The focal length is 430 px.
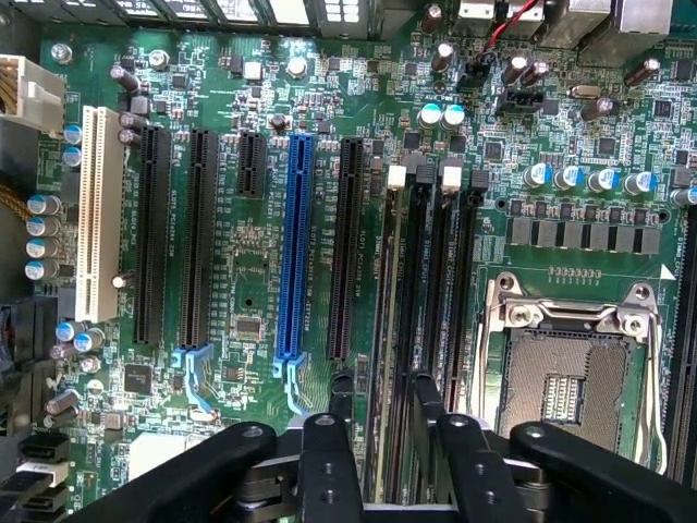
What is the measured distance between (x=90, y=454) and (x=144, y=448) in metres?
0.031

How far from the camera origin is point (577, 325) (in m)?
0.177

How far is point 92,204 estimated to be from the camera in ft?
0.555

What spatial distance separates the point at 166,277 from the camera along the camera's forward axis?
183 mm

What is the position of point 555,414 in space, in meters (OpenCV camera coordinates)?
(0.088, 0.062, 0.179)

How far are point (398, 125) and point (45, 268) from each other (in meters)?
0.159

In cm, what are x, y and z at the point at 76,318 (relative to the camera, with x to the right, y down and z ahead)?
(-10.8, 2.1, 17.0)

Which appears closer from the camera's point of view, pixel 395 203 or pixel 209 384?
pixel 395 203

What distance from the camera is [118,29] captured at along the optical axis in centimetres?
17.8

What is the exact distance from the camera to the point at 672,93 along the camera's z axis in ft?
0.564

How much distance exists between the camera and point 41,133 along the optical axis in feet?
0.595

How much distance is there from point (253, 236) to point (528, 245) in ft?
0.377

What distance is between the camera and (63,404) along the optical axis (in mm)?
181

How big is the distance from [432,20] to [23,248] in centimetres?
19.4

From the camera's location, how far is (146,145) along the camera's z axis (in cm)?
17.0

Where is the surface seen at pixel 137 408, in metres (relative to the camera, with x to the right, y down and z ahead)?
(-0.093, 0.062, 0.188)

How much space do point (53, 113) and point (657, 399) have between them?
0.274m

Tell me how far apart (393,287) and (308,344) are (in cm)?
4.4

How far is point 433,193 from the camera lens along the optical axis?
0.577ft
